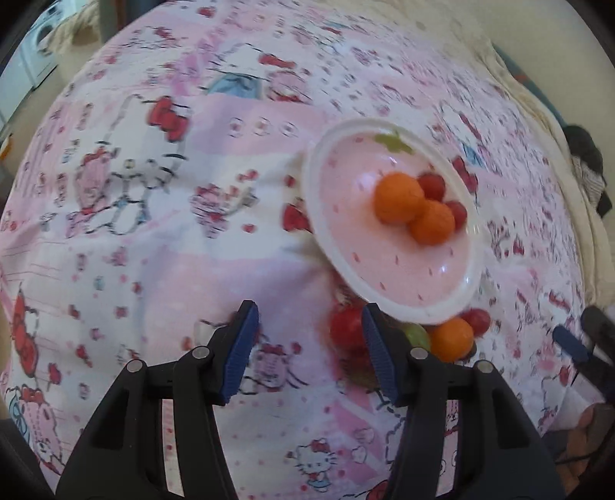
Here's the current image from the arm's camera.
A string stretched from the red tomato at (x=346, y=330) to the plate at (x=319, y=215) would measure 7.5 cm.
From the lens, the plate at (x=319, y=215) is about 15.5 cm away.
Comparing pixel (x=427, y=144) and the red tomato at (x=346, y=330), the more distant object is pixel (x=427, y=144).
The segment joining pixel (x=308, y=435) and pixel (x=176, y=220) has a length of 16.3 cm.
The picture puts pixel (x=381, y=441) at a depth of 11.1 cm.
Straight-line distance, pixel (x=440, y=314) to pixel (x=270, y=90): 24.3 cm.
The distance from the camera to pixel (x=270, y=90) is 18.3 cm.
